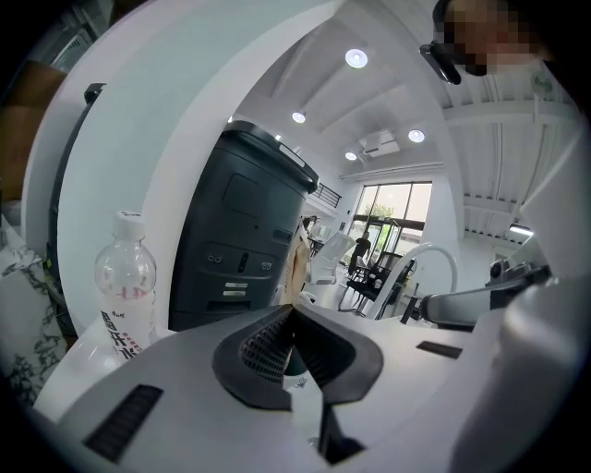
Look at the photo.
camera to the point at column 267, row 184 longer than camera to the point at column 391, row 189?
=> Nope
Which is at less depth: the point at column 325, row 221 or the point at column 397, row 185? Answer in a sentence.
=> Of the point at column 325, row 221 and the point at column 397, row 185, the one in front from the camera's view is the point at column 397, row 185.
Estimate how far the point at column 391, row 189 lies from the point at column 396, row 150 in the physical scene. Answer in a sentence.
=> A string stretched from the point at column 396, row 150 to the point at column 391, row 189 would measure 5.5 feet.
